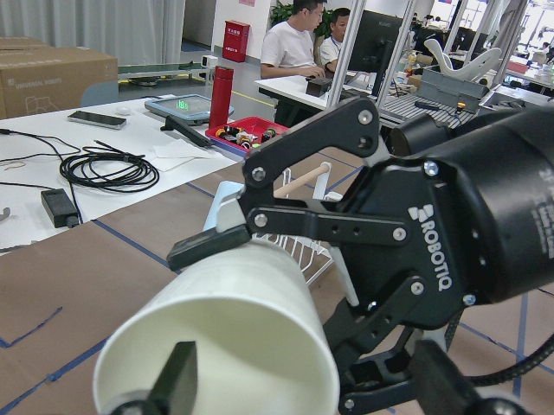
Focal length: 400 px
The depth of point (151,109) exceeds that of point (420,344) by 129 centimeters.
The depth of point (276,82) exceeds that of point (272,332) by 208 centimeters.
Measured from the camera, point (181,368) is 13 centimeters away.
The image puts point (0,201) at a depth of 83 centimeters.
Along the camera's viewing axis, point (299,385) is 17 centimeters out.
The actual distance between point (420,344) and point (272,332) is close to 8 centimeters.
